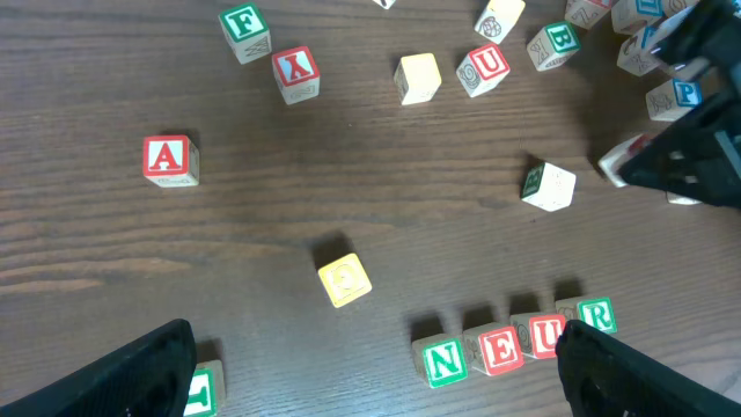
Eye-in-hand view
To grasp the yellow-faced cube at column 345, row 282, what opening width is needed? 3.0 centimetres
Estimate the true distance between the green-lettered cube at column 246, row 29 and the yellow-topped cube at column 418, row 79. 14.2 centimetres
